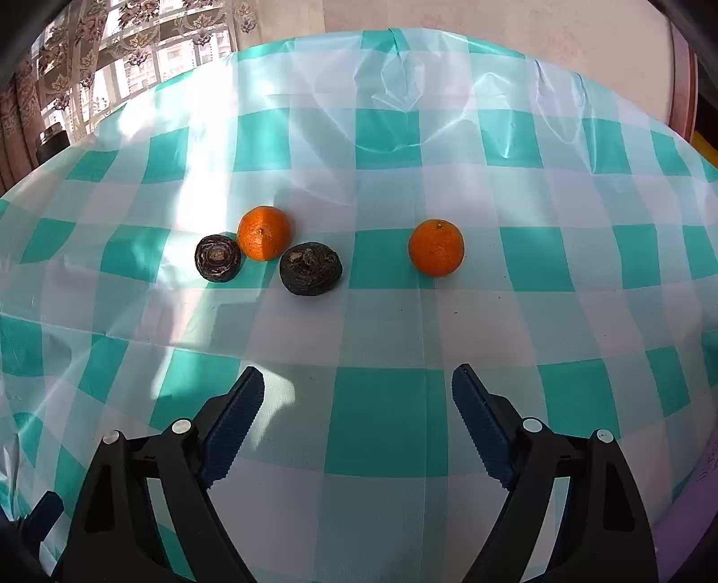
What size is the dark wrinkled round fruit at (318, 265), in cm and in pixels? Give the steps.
Real size ≈ 3.9 cm
Endpoints: (281, 278), (339, 259)
Apparent size = √((339 − 281)² + (278 − 259)²) = 61 px
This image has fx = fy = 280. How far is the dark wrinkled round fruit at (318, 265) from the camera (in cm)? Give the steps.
Distance from the camera = focal length × real size / apparent size = 280 × 3.9 / 61 = 17.9 cm
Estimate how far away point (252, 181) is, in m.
0.21
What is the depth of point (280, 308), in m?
0.17
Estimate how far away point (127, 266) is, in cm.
16.6
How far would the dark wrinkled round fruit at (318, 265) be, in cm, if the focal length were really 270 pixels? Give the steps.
Distance from the camera = focal length × real size / apparent size = 270 × 3.9 / 61 = 17.3 cm
